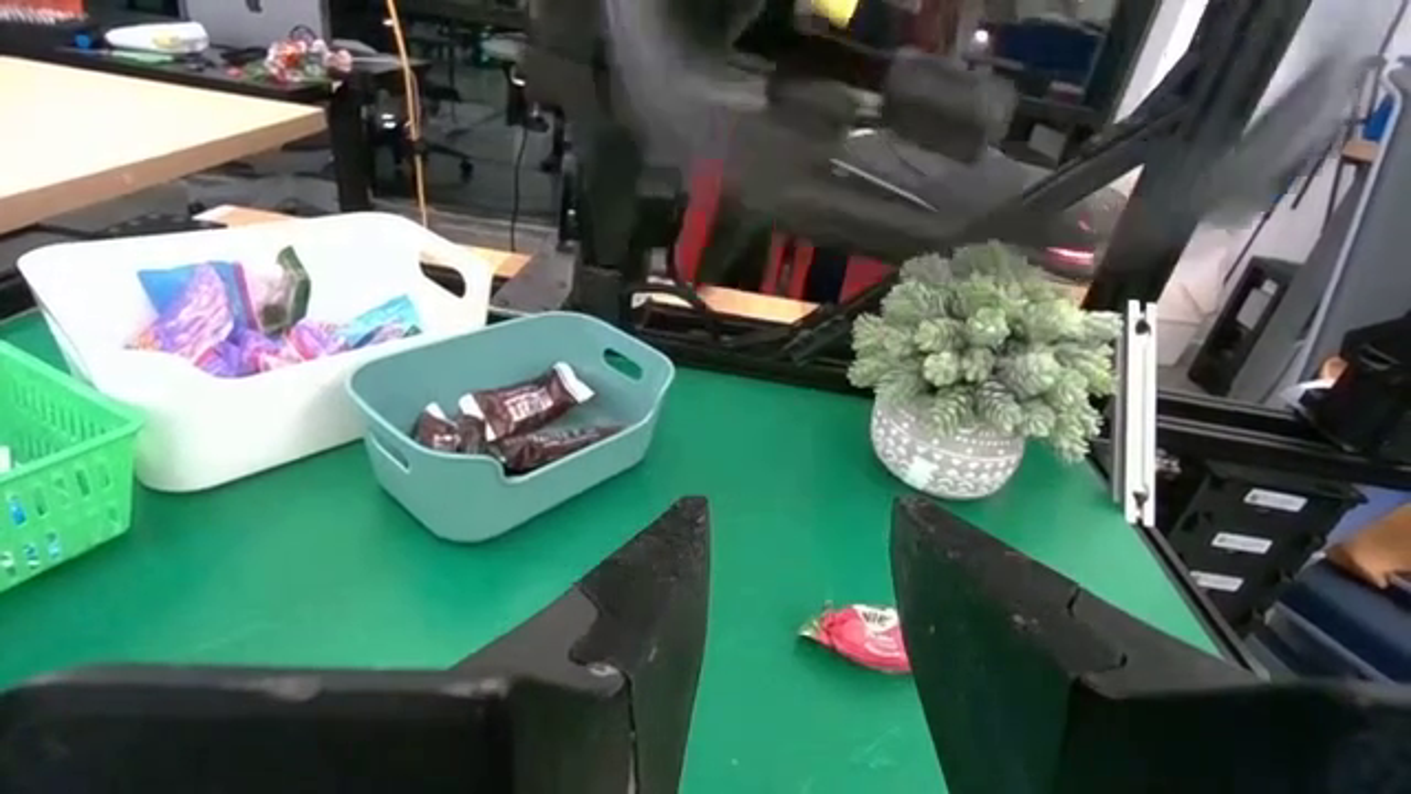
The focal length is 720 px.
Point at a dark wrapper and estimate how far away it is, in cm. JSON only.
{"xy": [521, 406], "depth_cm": 41.0}
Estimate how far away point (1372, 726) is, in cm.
3.4
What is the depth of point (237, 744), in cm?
3.6
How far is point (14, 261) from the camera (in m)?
0.468
